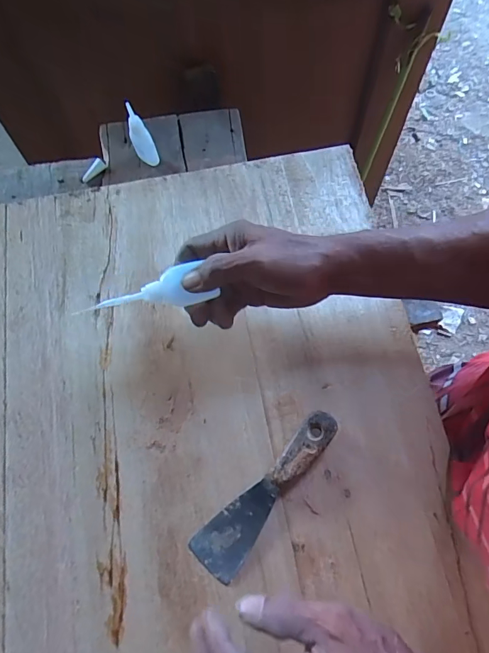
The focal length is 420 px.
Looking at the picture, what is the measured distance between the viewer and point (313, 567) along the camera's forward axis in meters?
0.356

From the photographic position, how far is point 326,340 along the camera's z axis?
0.421 meters

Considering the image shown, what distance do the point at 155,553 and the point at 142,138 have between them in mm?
452

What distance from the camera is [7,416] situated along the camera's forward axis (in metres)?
0.405

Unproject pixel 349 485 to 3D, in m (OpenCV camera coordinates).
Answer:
(0.095, 0.144, 0.377)

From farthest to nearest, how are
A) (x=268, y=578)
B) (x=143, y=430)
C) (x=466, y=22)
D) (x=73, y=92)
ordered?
(x=466, y=22), (x=73, y=92), (x=143, y=430), (x=268, y=578)

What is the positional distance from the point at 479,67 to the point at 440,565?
2.100m

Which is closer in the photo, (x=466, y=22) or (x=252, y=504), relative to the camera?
(x=252, y=504)

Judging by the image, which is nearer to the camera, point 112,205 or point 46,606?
point 46,606

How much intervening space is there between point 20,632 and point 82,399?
7.69 inches

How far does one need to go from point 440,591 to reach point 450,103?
6.180 ft

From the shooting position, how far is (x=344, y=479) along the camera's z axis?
0.379m

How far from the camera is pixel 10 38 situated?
0.900m

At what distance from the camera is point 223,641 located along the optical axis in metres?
0.275

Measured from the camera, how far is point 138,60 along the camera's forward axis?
0.969 m

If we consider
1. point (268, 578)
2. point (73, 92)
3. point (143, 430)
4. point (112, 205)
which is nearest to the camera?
point (268, 578)

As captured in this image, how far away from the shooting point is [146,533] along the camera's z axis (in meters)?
0.368

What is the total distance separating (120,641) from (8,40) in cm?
111.9

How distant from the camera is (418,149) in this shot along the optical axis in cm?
161.0

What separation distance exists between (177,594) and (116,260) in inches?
12.92

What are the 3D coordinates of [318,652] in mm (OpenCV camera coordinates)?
(47, 206, 265)

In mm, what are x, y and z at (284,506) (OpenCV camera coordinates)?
(35, 159, 370)

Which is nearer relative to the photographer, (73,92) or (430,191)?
(73,92)
